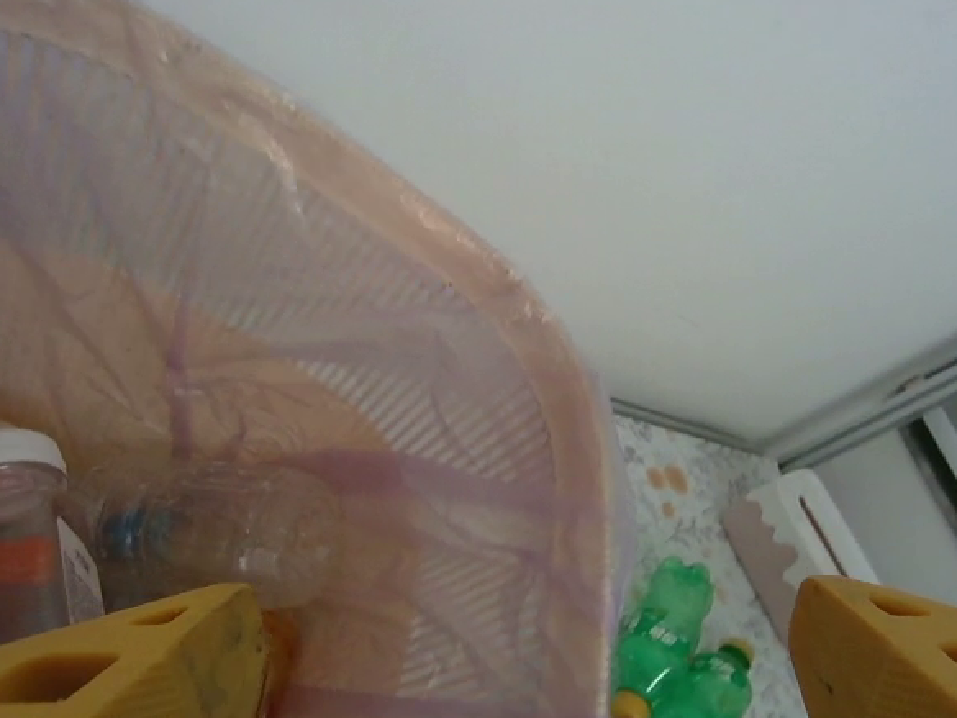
To grab the bin @ [407, 390], do I steer left or right?
(A) right
(B) left
B
If the hand keeps moving straight where it points, how far until the fingertips are level with the bin @ [407, 390]?
(A) 1 in
(B) 3 in
(C) 12 in
(D) 6 in
D
